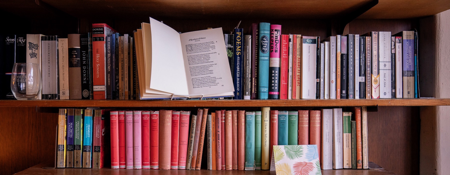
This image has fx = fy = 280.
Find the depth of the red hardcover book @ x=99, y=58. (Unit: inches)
33.7 inches
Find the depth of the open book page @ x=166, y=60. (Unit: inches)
32.6 inches
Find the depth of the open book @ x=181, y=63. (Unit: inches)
34.2 inches
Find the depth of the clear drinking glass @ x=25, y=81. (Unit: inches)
32.6 inches
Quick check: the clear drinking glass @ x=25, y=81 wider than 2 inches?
yep
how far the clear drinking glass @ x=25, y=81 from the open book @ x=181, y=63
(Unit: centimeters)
46.3 centimeters
